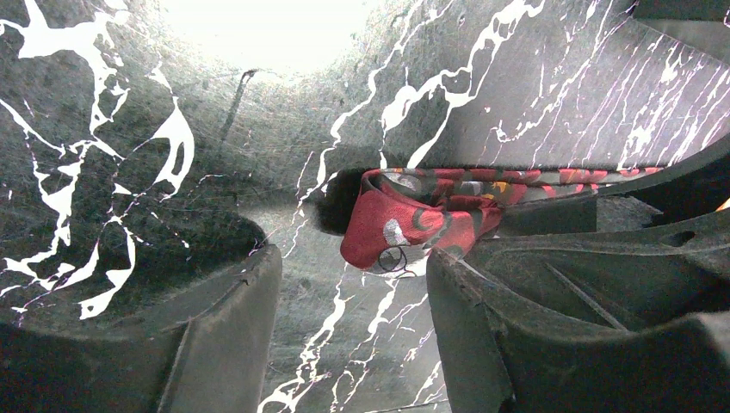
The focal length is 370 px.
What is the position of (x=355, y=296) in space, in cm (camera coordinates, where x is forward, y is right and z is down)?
(19.7, -0.1, 4.6)

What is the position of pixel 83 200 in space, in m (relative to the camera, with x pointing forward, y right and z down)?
(0.110, -0.082, -0.003)

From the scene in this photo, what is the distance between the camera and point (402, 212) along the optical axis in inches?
5.58

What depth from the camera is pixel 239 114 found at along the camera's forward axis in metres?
0.12

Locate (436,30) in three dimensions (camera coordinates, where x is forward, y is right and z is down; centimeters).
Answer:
(15.0, 3.2, -7.3)

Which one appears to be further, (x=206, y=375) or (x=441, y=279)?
(x=441, y=279)

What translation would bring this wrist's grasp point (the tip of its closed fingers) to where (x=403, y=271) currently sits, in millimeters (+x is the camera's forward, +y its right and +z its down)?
(0, 20, 7)

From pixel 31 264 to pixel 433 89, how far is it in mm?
158

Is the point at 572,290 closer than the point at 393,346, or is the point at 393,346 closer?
the point at 572,290

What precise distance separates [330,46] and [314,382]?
17.6 cm

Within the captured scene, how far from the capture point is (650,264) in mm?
135

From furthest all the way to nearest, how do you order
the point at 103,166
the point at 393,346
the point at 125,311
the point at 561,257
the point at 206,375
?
the point at 393,346 → the point at 561,257 → the point at 125,311 → the point at 103,166 → the point at 206,375

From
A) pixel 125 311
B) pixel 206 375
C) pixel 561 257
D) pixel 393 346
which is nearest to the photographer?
pixel 206 375

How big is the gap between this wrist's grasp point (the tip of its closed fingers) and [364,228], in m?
0.01

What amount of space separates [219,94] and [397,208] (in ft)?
0.24

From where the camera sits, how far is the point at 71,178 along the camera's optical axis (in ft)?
0.35

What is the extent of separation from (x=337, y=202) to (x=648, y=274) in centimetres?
12.3

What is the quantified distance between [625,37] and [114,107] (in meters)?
0.27

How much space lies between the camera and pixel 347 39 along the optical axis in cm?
13.2

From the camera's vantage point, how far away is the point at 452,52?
16.0cm

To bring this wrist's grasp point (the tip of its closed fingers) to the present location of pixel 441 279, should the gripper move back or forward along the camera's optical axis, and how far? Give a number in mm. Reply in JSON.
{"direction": "back", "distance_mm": 28}

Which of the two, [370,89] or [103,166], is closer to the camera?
[103,166]

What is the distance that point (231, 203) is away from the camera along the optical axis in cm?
13.6

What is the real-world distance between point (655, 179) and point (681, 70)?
191mm

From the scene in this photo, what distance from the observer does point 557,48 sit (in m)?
0.20

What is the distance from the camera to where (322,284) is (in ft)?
0.59

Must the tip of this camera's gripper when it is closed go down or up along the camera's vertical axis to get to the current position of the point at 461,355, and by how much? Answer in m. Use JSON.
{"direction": "down", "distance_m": 0.021}
